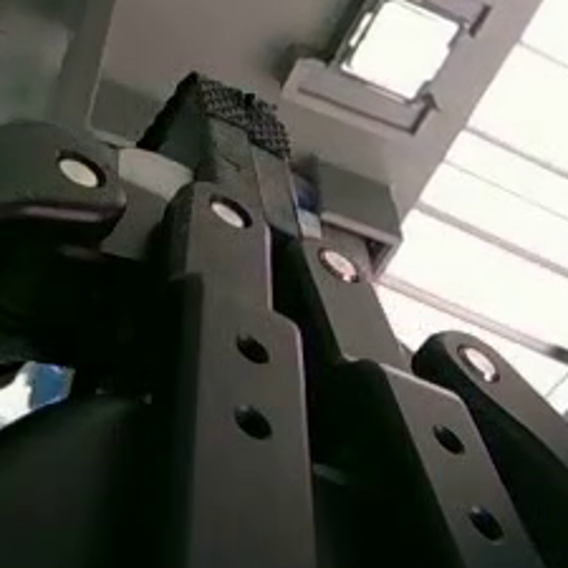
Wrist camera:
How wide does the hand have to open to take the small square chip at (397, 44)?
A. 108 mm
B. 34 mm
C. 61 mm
B. 34 mm
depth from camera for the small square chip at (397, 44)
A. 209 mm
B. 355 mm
B. 355 mm
